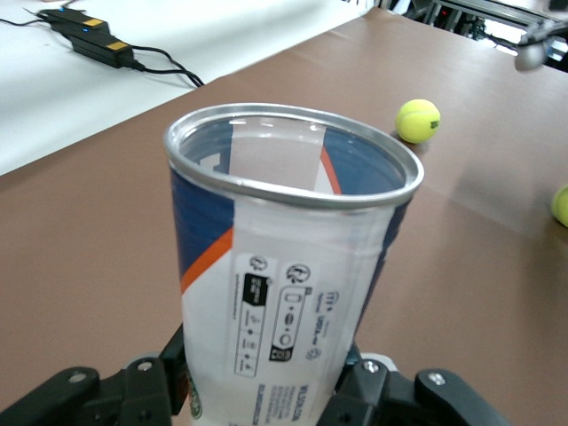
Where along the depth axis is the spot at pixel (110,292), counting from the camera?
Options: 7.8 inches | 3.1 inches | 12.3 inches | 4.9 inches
12.3 inches
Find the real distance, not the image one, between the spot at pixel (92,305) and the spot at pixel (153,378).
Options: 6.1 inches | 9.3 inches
9.3 inches
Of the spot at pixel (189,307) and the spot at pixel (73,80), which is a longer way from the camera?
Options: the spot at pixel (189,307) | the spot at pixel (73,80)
the spot at pixel (73,80)
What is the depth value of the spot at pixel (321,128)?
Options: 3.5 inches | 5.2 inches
5.2 inches
